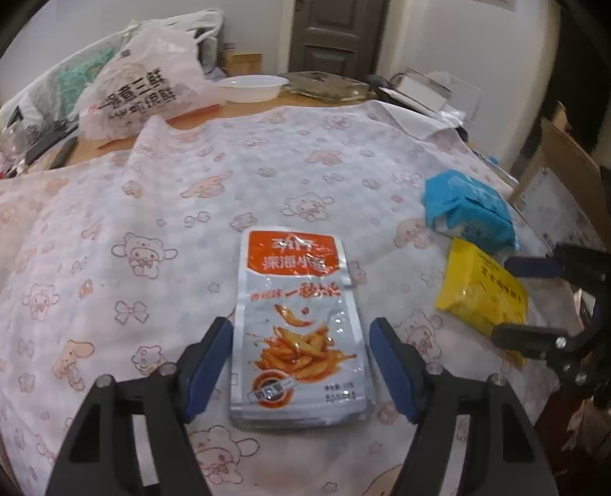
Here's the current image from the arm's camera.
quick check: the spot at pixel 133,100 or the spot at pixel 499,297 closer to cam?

The spot at pixel 499,297

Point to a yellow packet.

479,294

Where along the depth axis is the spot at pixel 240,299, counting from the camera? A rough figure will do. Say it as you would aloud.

One hundred thirty-two millimetres

